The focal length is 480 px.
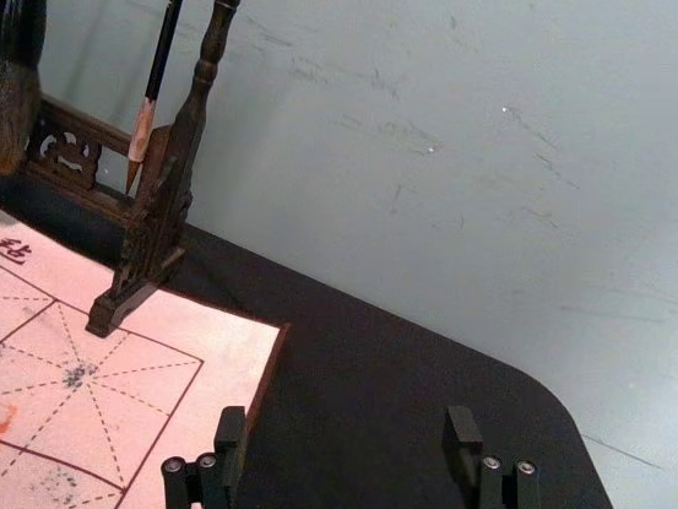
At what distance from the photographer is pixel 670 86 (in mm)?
375

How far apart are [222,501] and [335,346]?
243 mm

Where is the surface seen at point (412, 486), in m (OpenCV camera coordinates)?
(0.045, 0.142, 0.291)

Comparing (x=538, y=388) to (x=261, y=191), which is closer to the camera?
(x=261, y=191)

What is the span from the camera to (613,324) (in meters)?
0.455

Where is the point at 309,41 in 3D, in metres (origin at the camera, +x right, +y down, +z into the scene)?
(-0.023, -0.167, 0.381)

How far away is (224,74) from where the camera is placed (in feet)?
1.293

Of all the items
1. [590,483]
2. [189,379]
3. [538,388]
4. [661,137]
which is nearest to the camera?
[189,379]

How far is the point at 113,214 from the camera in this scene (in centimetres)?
30.5

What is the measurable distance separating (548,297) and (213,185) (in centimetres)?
32.2

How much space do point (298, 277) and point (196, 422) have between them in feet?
0.645

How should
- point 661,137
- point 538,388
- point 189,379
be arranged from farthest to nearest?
1. point 538,388
2. point 661,137
3. point 189,379

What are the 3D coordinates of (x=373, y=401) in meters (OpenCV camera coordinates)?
(0.024, 0.105, 0.341)

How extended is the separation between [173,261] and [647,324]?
0.425m

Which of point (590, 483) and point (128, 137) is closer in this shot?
point (128, 137)

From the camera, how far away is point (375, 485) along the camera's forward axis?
0.280 m

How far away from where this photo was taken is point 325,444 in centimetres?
28.9

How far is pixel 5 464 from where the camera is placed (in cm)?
20.3

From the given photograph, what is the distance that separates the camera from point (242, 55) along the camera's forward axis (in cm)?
38.8

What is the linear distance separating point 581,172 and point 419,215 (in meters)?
0.135

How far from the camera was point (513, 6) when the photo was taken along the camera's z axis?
362 mm

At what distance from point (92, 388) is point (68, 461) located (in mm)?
45

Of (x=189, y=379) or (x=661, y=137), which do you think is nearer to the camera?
(x=189, y=379)
